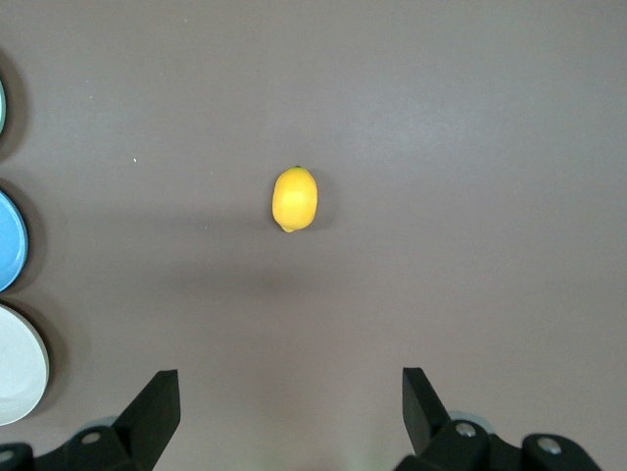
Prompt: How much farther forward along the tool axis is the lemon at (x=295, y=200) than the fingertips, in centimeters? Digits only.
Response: 34.9

